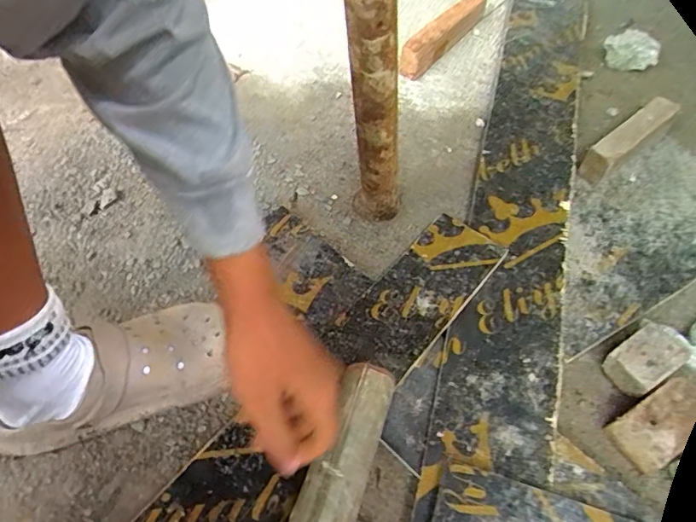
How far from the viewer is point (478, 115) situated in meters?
0.764

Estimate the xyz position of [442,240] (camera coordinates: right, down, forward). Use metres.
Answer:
(0.113, -0.025, 0.594)

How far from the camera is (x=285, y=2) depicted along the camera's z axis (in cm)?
108.5

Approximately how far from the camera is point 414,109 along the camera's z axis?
0.784 m

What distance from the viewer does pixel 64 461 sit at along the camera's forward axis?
1.618 ft

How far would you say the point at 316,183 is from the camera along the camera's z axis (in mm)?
693

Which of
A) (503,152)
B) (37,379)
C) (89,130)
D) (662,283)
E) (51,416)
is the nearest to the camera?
(37,379)

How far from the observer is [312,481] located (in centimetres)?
38.2

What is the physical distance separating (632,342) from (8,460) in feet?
2.093

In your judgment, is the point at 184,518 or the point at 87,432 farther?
the point at 87,432

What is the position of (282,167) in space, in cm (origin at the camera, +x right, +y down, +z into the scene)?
(-9.3, -13.3, 70.4)

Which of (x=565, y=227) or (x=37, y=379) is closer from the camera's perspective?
(x=37, y=379)

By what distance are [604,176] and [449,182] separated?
197 millimetres

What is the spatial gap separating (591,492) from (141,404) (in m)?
0.432

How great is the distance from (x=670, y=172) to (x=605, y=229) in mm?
142

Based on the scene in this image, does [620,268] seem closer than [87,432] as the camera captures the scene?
No

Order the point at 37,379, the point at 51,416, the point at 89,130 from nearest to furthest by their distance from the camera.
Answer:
the point at 37,379
the point at 51,416
the point at 89,130

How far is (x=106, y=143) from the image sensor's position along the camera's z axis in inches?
29.38

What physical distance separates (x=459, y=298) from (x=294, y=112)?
411mm

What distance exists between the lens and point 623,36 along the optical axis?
80.9 centimetres

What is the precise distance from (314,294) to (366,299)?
0.203ft

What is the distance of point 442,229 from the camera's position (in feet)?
1.987

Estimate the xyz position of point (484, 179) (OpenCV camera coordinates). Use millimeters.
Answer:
(184, -109, 665)
